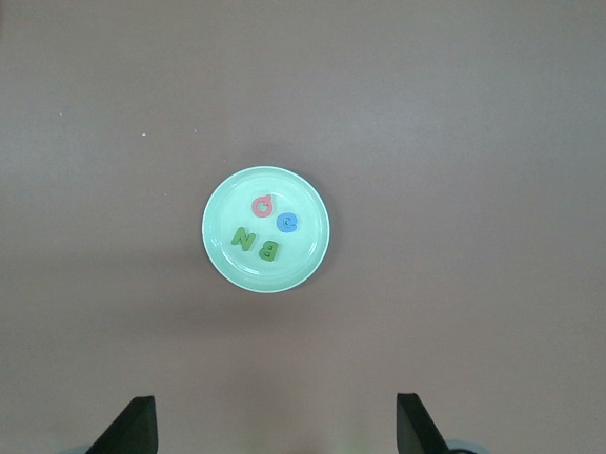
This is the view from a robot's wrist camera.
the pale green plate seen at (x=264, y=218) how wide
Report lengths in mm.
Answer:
It's about 197mm across.
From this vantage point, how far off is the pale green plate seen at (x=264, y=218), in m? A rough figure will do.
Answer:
The pale green plate seen at (x=264, y=218) sits about 0.65m away.
